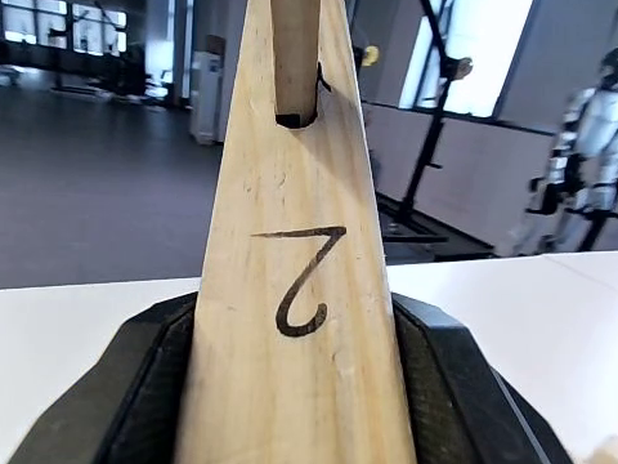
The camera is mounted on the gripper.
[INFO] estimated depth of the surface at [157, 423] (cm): 6
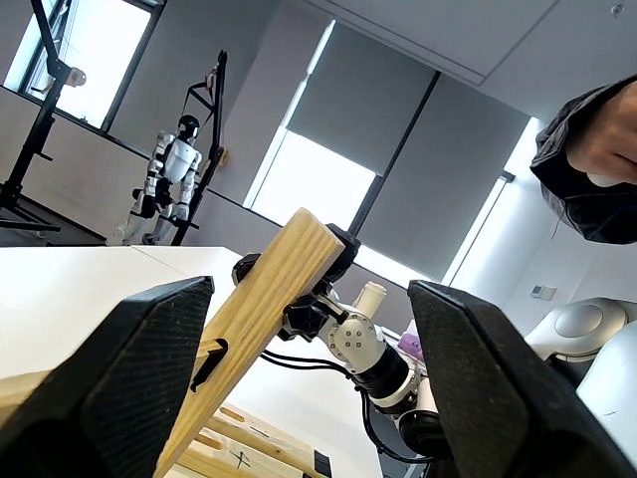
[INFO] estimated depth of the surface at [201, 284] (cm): 9
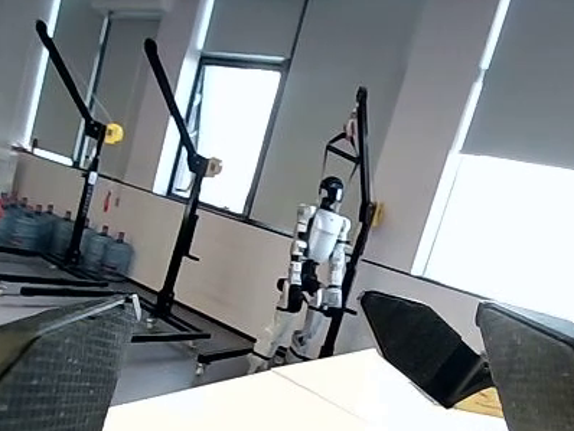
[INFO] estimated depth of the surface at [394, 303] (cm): 19
